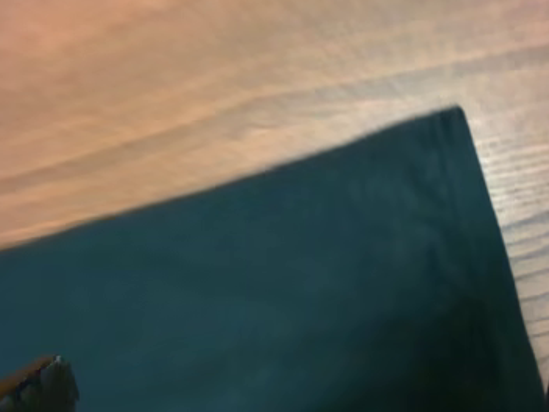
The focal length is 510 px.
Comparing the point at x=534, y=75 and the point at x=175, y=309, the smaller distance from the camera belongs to the point at x=534, y=75.
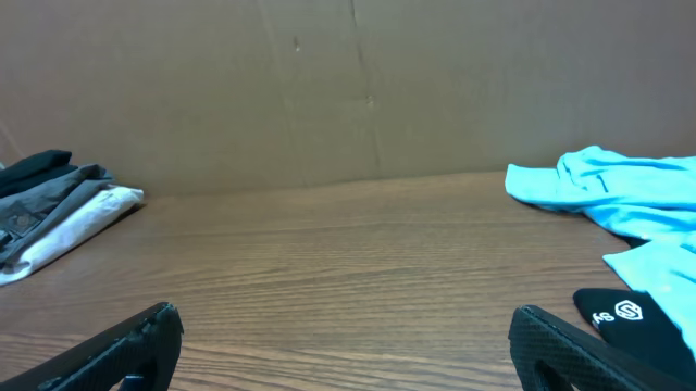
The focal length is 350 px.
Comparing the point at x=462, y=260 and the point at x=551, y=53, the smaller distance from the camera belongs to the point at x=462, y=260.
